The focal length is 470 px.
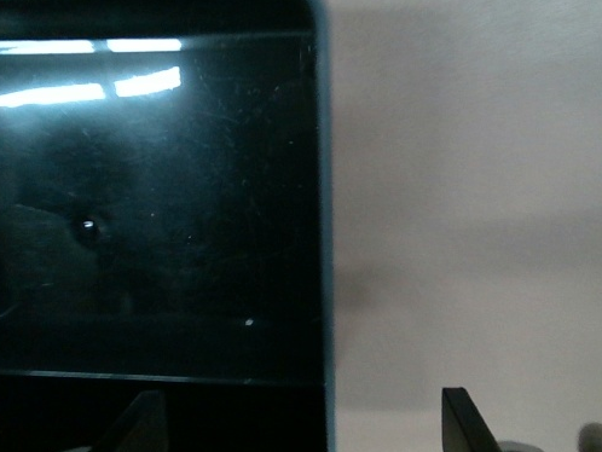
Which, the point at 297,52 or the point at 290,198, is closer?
the point at 297,52

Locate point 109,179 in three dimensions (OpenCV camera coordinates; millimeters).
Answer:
(-110, -27, 279)

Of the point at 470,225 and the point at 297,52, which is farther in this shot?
the point at 470,225

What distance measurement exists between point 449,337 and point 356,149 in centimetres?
13.5

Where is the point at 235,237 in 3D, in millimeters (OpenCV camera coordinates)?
(-38, 7, 279)

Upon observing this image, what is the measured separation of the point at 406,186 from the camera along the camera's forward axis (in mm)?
266

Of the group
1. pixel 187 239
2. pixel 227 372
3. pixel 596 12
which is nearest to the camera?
pixel 596 12

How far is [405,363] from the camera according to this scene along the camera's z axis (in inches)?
11.98

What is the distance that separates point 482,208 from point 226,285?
160 mm

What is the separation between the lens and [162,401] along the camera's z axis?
5.93 inches

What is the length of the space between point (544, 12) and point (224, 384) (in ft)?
0.939

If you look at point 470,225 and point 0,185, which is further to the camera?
point 0,185

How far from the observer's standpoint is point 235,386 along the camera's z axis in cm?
30.9

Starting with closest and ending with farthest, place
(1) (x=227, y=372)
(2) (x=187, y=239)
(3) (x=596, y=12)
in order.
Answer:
(3) (x=596, y=12), (2) (x=187, y=239), (1) (x=227, y=372)

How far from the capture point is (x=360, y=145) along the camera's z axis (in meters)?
0.262

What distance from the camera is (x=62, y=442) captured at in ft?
0.966

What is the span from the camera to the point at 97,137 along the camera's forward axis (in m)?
0.271

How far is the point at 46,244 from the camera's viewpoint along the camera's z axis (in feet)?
0.982

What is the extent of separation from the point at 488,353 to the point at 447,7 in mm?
208

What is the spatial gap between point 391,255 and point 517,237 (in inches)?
2.96

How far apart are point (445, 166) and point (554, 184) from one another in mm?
62

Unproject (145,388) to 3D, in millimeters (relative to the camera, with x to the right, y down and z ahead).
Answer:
(-103, 108, 319)

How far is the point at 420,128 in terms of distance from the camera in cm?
25.5
